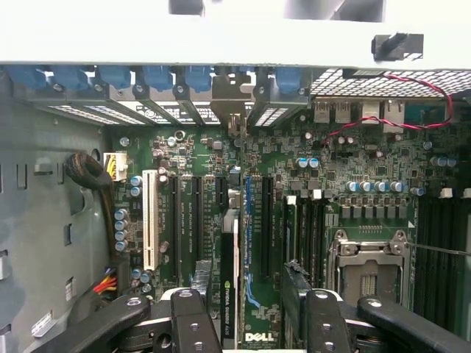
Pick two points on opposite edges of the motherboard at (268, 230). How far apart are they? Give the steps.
Real span ≈ 27.6 cm
Opposite edges: (116, 240), (423, 220)
Span in the image = √((423 - 116)² + (240 - 220)²) = 308 px
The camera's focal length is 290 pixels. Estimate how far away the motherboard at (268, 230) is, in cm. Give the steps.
Distance from the camera = focal length · real span / span in the image = 290 · 27.6 / 308 = 26.0 cm
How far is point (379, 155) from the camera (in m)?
0.246
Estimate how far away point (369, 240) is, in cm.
26.3
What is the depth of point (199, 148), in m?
0.256
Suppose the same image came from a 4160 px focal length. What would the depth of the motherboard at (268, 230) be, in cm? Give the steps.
Distance from the camera = focal length · real span / span in the image = 4160 · 27.6 / 308 = 372.8 cm
